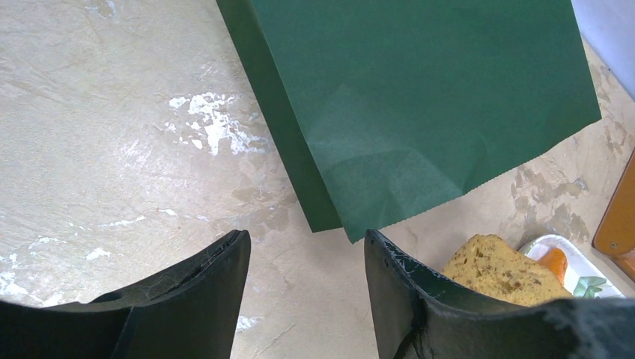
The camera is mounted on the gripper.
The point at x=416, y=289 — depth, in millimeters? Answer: It's 80 millimeters away.
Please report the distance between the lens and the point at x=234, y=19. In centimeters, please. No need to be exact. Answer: That's 22 centimeters.
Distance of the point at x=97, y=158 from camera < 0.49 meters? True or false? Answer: True.
